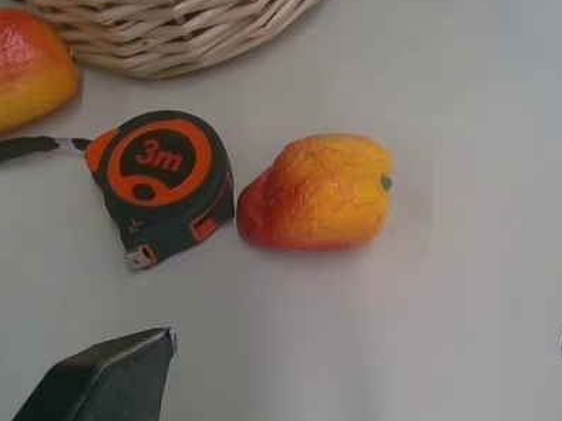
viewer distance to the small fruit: 22.2 centimeters
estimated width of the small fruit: 6.4 centimeters
